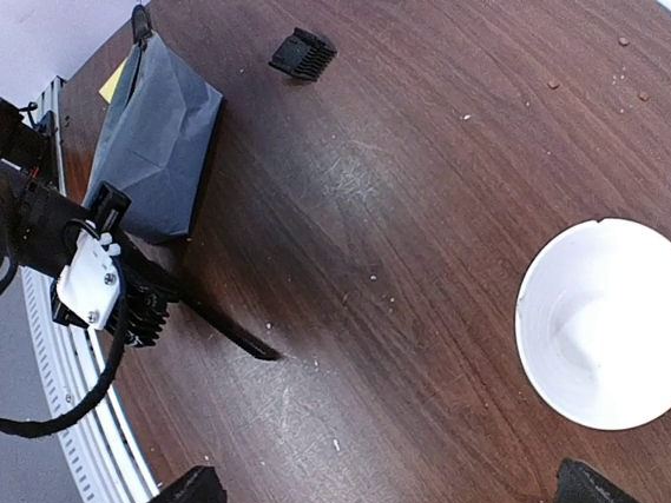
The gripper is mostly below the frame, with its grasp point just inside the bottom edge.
* **Image-frame vertical shift to point the gripper at the small black attachment seen at x=304, y=53:** up
* **the small black attachment seen at x=304, y=53 forward distance from tips along the gripper's pointing direction:** 34.6 cm
* **side shift to align with the small black attachment seen at x=304, y=53:** 8.1 cm to the left
